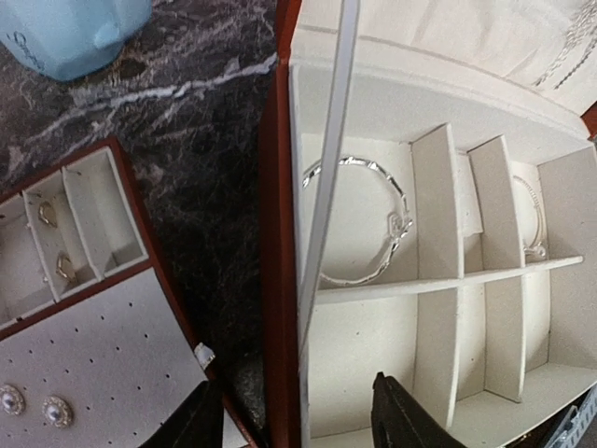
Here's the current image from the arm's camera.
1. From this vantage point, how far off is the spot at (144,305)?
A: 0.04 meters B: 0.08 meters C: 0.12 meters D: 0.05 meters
C
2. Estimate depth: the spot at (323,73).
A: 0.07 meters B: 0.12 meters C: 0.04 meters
B
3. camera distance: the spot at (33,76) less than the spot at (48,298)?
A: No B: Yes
A
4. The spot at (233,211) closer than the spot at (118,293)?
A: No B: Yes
A
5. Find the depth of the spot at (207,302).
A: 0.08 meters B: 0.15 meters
B
